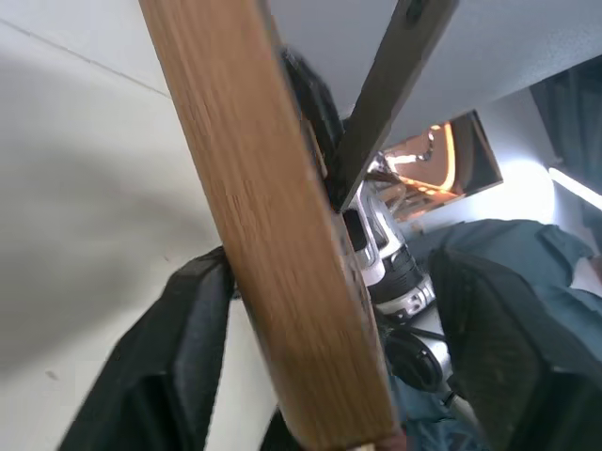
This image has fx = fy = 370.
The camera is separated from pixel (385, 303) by 13.6 in.
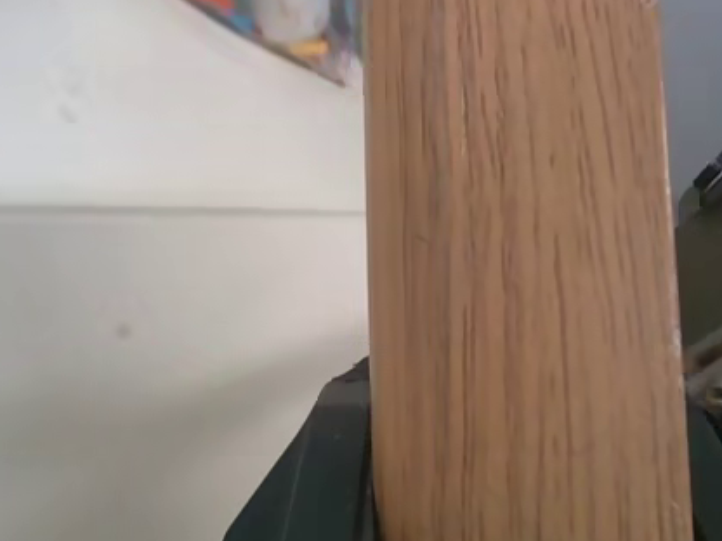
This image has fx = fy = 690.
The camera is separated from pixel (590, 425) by 2.4 in.
